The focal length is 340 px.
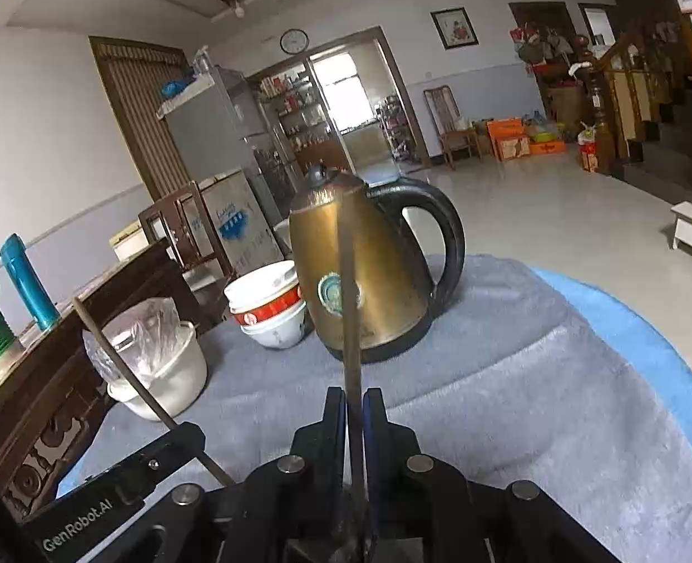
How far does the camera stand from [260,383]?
450 millimetres

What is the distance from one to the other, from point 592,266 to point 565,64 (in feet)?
13.074

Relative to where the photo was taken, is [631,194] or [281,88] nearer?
[631,194]

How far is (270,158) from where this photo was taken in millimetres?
3015

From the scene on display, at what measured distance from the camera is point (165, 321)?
0.452m

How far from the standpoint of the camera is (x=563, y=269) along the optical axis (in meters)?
1.398

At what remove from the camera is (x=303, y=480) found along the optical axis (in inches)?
2.89

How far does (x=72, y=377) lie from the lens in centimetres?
48.1

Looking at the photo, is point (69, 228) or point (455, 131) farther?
point (455, 131)

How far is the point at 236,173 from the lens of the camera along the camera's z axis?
7.636 ft

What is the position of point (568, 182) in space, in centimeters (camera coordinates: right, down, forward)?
(180.5, -84.0, 229.2)

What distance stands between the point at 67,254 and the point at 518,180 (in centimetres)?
337.2

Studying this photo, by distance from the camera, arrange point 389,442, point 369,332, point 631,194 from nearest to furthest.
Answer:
point 389,442 → point 369,332 → point 631,194

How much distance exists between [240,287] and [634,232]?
2.010 metres

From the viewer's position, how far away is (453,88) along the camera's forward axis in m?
3.720

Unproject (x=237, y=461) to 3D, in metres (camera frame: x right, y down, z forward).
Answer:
(-0.122, 0.199, 0.330)

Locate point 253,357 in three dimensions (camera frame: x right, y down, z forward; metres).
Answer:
(-0.147, 0.118, 0.518)

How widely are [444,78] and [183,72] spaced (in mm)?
3100

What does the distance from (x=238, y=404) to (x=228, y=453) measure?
85 mm

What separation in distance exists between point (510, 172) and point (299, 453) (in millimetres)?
3519

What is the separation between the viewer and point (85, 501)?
2.48 inches

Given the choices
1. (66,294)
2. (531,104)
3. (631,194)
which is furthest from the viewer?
(531,104)

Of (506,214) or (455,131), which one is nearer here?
(506,214)
